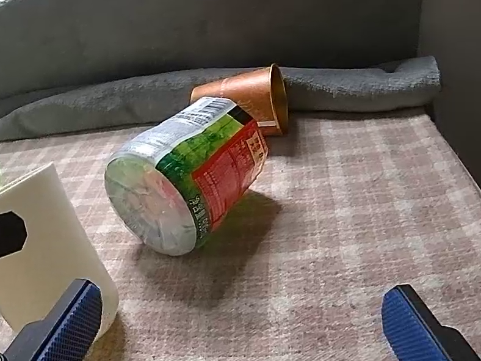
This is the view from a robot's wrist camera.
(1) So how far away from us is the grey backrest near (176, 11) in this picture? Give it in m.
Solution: 0.384
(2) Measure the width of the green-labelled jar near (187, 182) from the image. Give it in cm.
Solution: 7.3
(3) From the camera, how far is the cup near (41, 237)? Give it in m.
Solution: 0.167
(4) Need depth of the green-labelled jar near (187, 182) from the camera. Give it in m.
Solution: 0.213
